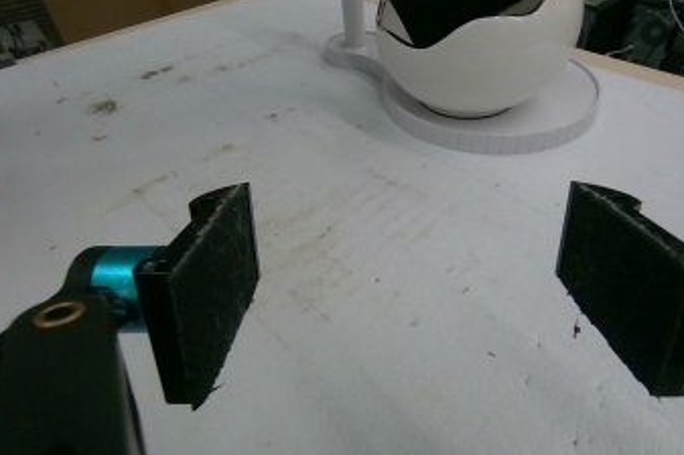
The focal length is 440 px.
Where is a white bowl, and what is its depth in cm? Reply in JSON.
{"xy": [469, 76], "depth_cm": 26.6}
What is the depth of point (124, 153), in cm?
32.9
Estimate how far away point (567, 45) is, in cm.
27.1
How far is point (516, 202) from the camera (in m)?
0.264
